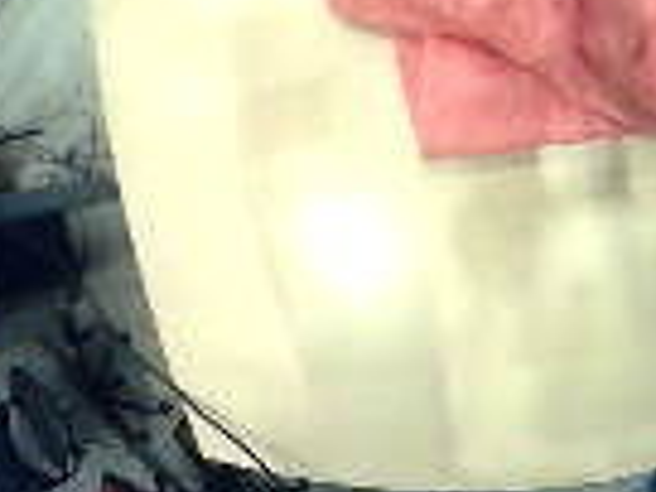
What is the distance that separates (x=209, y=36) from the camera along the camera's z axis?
0.27 m

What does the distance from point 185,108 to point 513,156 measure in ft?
0.88

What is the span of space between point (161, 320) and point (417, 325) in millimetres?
268

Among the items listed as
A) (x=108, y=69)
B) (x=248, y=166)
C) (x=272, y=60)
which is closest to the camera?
(x=272, y=60)

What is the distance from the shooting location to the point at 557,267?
22.2 cm

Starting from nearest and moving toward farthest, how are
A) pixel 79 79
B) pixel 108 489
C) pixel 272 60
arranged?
pixel 272 60 < pixel 108 489 < pixel 79 79

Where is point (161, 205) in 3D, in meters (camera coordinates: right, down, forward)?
(-0.163, -0.039, 0.329)

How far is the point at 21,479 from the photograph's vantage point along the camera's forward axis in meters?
1.07

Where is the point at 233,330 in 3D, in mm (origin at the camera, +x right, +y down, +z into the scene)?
(-88, 81, 331)

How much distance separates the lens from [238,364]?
1.111 feet

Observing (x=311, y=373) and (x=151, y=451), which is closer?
(x=311, y=373)

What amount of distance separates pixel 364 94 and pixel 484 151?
0.09 m

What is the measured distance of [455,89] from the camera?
197 mm

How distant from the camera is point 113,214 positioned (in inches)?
55.22

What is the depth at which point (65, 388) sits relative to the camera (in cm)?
173.0

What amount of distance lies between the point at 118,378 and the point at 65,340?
44.4 centimetres

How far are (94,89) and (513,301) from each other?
1726 millimetres

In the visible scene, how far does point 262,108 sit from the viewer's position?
267 millimetres

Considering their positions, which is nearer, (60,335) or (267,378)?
(267,378)

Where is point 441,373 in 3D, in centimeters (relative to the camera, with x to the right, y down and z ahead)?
(8.8, 9.9, 26.8)

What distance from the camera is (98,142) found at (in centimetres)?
134.5

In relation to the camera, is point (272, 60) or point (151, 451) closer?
point (272, 60)

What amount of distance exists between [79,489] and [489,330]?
193.2cm
